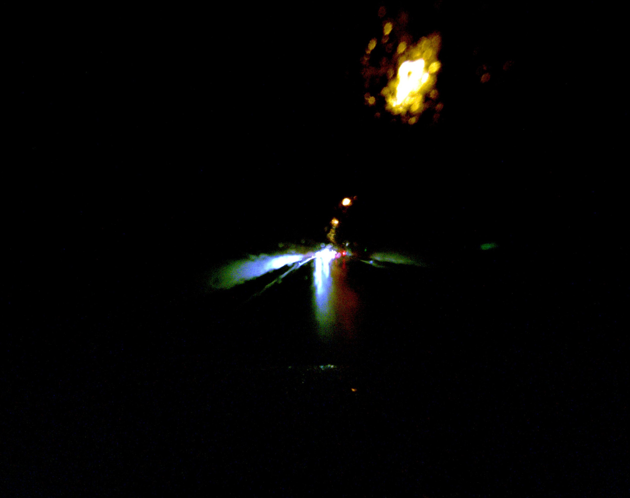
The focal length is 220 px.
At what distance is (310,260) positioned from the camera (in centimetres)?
3637

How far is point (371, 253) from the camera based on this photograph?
3008 cm

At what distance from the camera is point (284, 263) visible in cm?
2137

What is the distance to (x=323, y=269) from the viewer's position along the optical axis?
18595 millimetres

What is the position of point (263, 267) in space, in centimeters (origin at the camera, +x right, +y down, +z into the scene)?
(-326, 99, 1363)

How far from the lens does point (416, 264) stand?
1537cm

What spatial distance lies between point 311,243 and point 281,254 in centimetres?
3723

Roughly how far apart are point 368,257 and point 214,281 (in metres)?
26.4

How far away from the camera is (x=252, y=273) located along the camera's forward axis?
11470mm

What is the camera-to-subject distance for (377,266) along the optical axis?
64.8 feet

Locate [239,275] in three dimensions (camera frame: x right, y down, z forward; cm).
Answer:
(-334, 105, 965)

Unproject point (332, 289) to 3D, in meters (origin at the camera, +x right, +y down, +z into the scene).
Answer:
(0.67, 1.58, 9.14)

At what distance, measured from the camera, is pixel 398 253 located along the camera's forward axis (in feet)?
63.0

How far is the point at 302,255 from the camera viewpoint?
1549 inches
